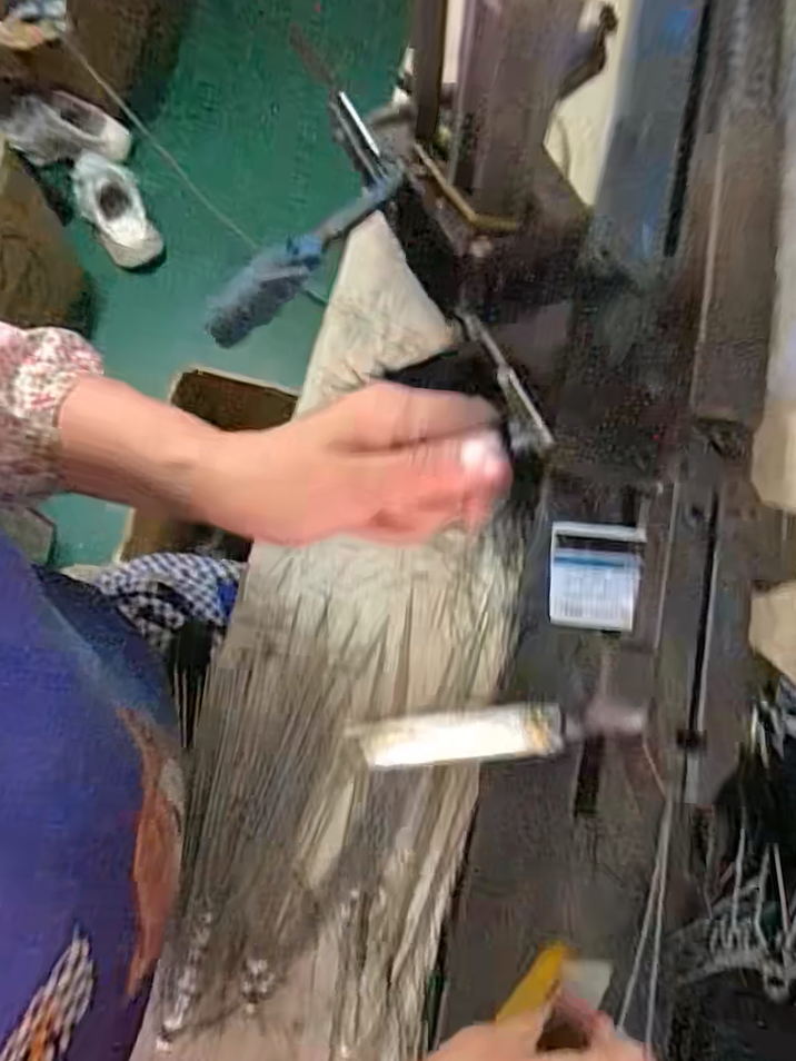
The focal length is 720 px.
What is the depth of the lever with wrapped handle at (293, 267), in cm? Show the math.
Endpoints: (220, 346), (401, 165)
Real span ≈ 14.6 cm
Apparent span = √((401 - 220)² + (346 - 165)²) = 256 px
Depth = focal length · real span / apparent span = 720 · 14.6 / 256 = 41.1 cm
